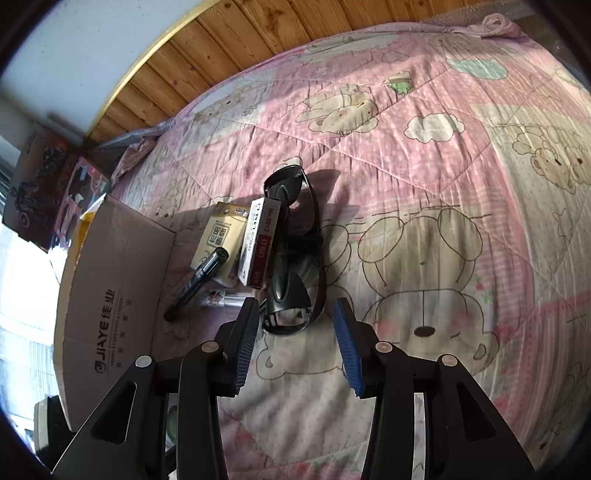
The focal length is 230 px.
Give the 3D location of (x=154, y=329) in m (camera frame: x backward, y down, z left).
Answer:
(-0.246, 0.112, 0.183)

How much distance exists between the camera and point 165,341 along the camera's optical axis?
0.751 ft

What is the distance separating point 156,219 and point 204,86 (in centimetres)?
38.0

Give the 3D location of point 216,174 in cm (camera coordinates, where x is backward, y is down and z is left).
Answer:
(-30.0, -10.0, 10.8)

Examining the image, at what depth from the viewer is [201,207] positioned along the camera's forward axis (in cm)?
28.6

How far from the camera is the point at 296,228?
201mm

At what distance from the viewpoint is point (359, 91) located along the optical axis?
0.238 meters

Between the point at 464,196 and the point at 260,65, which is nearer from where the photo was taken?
the point at 464,196

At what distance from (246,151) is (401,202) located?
8.41 inches

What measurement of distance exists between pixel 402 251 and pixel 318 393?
0.120 metres

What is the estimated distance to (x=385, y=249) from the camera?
0.158 metres

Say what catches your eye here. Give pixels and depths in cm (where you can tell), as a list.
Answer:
- sunglasses [292,266]
- red-and-white carton [260,244]: 16.9 cm

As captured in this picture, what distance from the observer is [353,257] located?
168mm

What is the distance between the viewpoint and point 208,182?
0.305 meters

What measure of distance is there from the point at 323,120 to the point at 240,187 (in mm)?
128

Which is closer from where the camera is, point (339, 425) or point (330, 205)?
point (339, 425)

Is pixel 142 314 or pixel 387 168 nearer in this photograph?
pixel 387 168

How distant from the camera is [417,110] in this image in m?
0.188
